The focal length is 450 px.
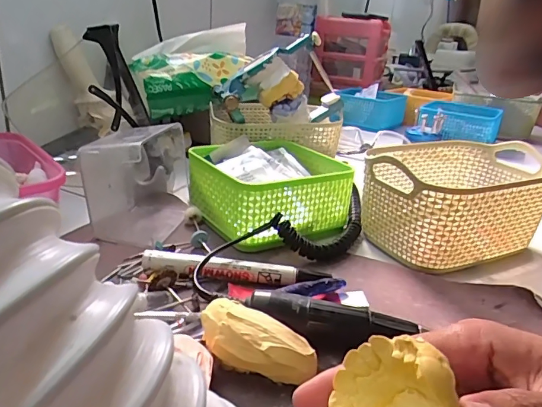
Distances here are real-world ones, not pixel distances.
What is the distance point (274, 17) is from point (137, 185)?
0.582 m

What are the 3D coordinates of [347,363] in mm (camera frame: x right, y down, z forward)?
(30, 63, 178)

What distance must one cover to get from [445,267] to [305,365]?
0.188 metres

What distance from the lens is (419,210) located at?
363 millimetres

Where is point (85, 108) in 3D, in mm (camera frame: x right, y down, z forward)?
(-245, -126, 593)

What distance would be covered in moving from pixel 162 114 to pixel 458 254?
0.410 meters

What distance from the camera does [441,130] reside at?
2.493 feet

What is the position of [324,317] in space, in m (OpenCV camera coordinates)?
(0.032, 0.069, 0.274)

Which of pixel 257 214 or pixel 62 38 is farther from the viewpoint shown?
pixel 62 38

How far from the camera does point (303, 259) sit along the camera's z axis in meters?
0.385

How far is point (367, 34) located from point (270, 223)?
0.896 metres

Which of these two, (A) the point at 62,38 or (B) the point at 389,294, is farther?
(A) the point at 62,38

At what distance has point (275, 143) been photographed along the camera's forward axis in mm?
527

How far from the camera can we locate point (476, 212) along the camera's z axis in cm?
36.0

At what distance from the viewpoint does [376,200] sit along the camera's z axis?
406mm

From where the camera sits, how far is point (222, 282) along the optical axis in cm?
34.6

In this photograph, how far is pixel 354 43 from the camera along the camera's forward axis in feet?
3.817

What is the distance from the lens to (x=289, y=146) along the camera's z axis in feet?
1.724

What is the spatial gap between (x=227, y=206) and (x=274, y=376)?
190 millimetres

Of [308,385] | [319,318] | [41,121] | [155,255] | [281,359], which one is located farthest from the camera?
[41,121]

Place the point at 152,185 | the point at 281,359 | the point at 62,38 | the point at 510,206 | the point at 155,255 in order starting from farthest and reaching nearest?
the point at 62,38 > the point at 152,185 > the point at 510,206 > the point at 155,255 > the point at 281,359

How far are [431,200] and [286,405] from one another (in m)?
0.196
